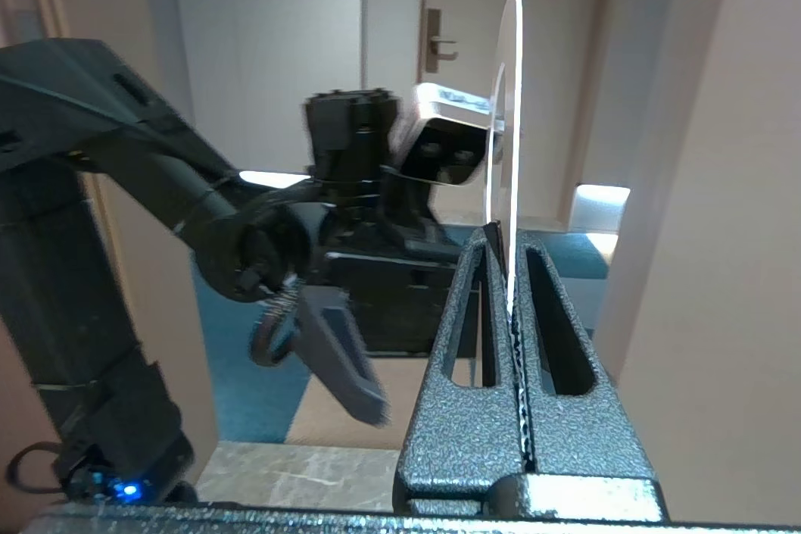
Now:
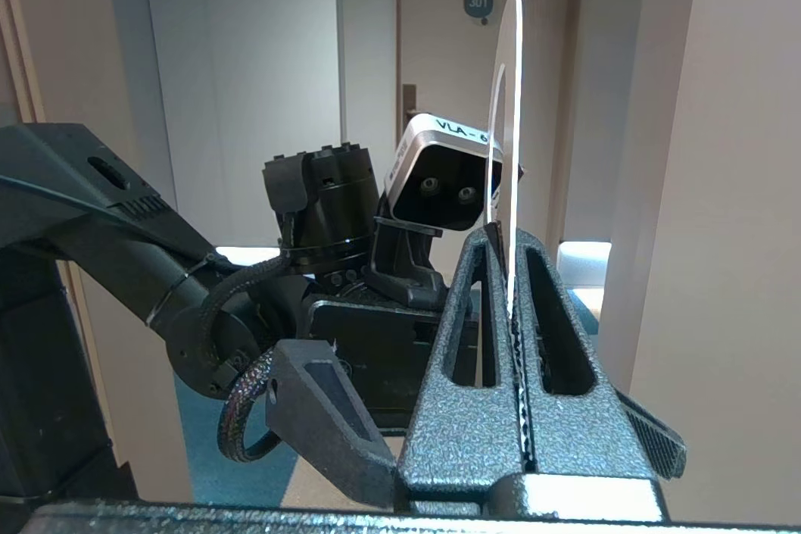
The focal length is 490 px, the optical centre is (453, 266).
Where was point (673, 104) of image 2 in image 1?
[703, 47]
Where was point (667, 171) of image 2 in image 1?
[689, 118]
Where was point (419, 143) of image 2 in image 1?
moved
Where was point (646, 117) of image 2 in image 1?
[675, 60]
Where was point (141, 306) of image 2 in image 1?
[169, 216]
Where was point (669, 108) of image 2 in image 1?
[699, 52]
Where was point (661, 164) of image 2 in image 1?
[684, 111]
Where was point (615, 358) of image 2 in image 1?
[619, 303]
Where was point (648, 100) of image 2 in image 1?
[678, 42]
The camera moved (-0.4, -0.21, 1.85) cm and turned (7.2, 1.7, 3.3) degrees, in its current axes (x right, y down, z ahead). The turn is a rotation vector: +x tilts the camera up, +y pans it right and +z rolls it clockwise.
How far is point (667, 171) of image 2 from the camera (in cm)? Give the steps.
Match in image 1: (689, 118)
Lens distortion: small
With the camera's turn undone = (689, 118) rotated by (-7.2, -1.7, -3.3) degrees = (658, 172)
Shift in x = 658 − 667 = -9 px, too small to triangulate
Estimated depth ≈ 68.7 cm
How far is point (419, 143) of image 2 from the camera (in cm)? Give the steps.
Match in image 1: it moved, so can't triangulate
Estimated depth ≈ 19.8 cm
